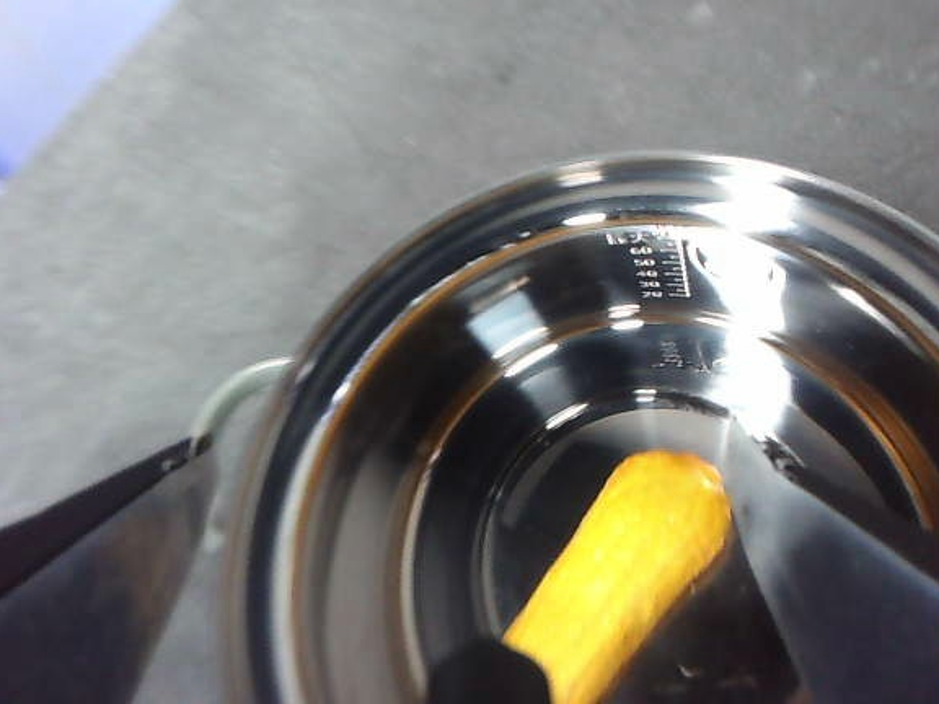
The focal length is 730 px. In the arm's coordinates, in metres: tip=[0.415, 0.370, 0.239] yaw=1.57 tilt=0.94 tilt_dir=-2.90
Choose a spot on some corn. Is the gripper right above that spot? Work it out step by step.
Corn: at (634, 567)
Spot straight below the gripper: (589, 581)
Error right in the picture ≈ 0.015 m
Error up in the picture ≈ 0.004 m
Picture right, in the arm's axes = (cos(yaw), sin(yaw)) = (cos(1.57), sin(1.57)) = (0.001, 1.000)
Picture up, in the arm's axes = (-sin(yaw), cos(yaw)) = (-1.000, 0.001)
Move = error right × picture right + error up × picture up = 0.015 × (0.001, 1.000) + 0.004 × (-1.000, 0.001) = (-0.004, 0.015) m
New position = tip + move = (0.415, 0.370) + (-0.004, 0.015) = (0.411, 0.385) m
Length of the move = √((-0.004)² + 0.015²) = 0.016 m
Lined up (within 0.02 m)? 0.016 < 0.02, so yes
